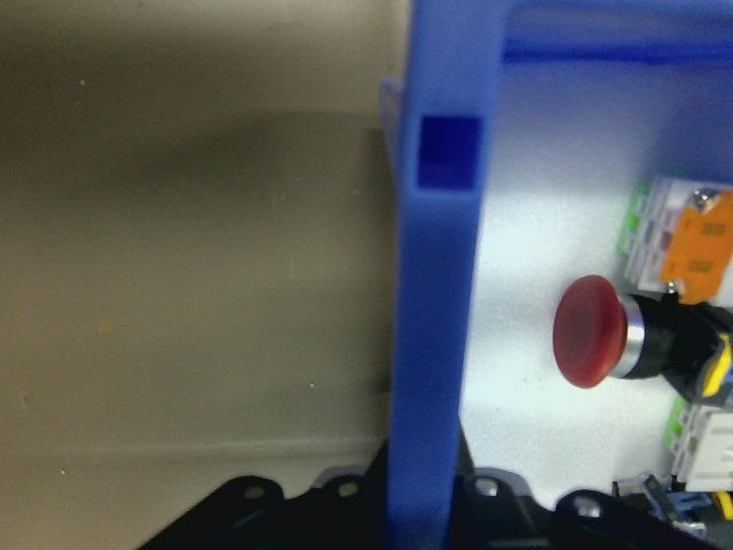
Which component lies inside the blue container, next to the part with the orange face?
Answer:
The red mushroom-shaped button
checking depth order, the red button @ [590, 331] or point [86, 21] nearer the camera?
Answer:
The red button @ [590, 331].
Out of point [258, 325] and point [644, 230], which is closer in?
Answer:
Point [644, 230].
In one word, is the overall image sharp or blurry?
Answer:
Blurry
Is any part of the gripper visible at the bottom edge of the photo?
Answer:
Yes, it is visible.
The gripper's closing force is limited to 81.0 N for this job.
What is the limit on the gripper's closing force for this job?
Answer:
The gripper's closing force is limited to 81.0 N.
